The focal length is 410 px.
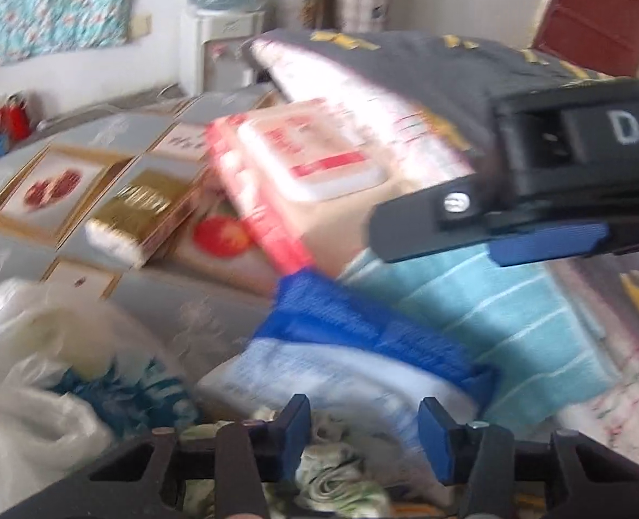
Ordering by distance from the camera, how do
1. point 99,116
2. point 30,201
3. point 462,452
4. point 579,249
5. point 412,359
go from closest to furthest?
point 462,452 < point 579,249 < point 412,359 < point 30,201 < point 99,116

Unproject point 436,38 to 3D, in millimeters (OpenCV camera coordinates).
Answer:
(170, -352, 550)

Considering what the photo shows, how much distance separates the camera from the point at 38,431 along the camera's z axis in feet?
0.339

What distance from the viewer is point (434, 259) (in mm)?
255

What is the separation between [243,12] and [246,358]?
1.502 meters

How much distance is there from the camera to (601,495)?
5.2 cm

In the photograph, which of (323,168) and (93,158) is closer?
(323,168)

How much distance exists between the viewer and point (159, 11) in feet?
4.347

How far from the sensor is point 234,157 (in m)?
0.298

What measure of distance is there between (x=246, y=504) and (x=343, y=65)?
39.1 centimetres

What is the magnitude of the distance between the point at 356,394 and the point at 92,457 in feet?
0.370

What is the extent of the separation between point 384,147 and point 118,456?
278mm

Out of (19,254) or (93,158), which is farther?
(93,158)

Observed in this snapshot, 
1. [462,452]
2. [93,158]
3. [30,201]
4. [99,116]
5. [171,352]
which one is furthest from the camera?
[99,116]

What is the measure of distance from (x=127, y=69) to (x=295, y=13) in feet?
2.372

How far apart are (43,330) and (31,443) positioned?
0.064 m

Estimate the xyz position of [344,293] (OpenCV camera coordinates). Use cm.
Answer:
(1.3, 1.8, 20.9)

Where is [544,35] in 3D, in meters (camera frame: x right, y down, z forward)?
(1.470, -1.624, 2.193)

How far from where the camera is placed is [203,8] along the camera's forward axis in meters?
1.254

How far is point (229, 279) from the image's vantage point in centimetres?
27.4

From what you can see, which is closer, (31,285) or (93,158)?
(31,285)

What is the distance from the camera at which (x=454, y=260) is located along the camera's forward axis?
0.825 ft

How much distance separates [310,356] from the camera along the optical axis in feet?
0.594
